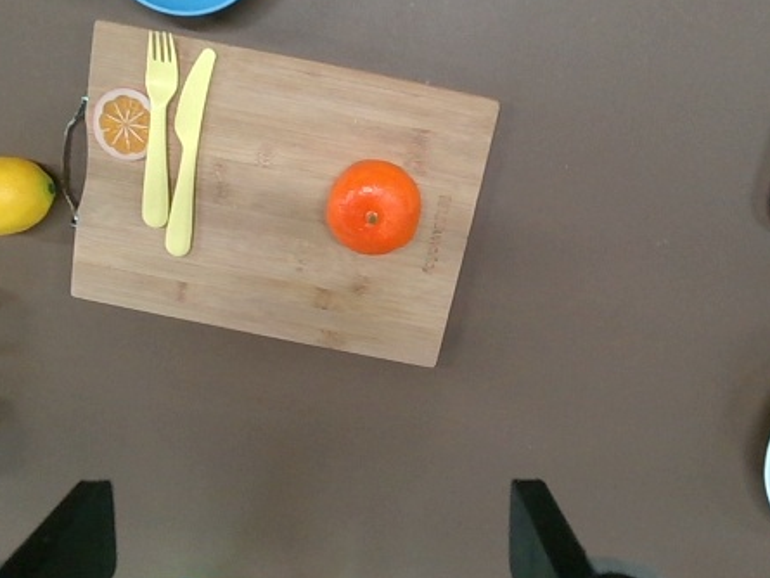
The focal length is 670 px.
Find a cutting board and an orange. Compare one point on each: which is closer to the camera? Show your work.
Cutting board: at (269, 272), depth ≈ 57.6 cm
Orange: at (372, 217), depth ≈ 50.1 cm
Depths: 50.1 < 57.6
Answer: orange
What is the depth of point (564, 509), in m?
0.639
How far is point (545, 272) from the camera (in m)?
0.581
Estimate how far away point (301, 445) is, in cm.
62.9
